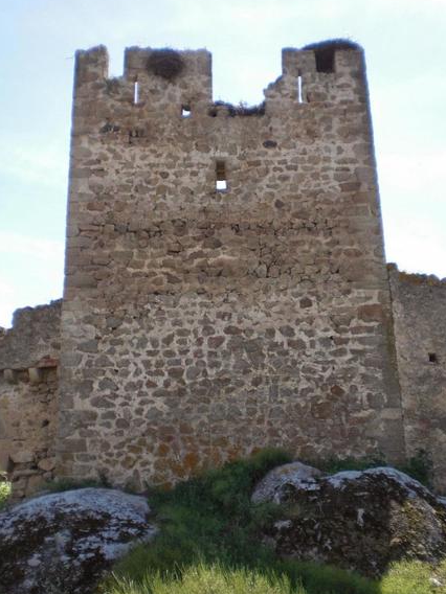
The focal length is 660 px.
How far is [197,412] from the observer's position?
30.0 ft

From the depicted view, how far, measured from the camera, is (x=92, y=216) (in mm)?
9932

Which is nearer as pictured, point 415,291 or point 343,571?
point 343,571

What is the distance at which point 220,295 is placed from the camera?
31.4ft

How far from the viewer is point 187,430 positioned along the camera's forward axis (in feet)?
29.8

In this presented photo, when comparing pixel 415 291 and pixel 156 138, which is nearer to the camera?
pixel 156 138

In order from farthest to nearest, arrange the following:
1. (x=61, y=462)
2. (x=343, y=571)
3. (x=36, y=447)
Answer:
(x=36, y=447)
(x=61, y=462)
(x=343, y=571)

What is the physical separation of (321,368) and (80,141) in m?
5.10

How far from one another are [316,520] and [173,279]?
4.06 m

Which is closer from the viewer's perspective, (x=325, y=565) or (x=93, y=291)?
(x=325, y=565)

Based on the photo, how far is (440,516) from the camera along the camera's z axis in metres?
7.54

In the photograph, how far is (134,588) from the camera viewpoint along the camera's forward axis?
5.63 metres

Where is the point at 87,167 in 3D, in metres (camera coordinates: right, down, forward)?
(-2.09, -2.00, 10.17)

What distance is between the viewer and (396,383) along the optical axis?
30.2ft

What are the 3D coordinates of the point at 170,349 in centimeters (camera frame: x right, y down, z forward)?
(-75, 75, 938)

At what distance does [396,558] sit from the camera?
6734mm

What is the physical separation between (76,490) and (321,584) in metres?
3.38

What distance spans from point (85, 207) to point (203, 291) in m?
2.23

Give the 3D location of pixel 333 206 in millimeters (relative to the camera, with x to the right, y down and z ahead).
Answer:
(1673, -1372, 9996)

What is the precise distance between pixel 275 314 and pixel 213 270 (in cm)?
113

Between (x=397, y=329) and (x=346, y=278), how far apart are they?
3.20 m

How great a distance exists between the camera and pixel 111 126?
10373 mm

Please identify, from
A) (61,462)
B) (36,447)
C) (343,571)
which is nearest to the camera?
(343,571)
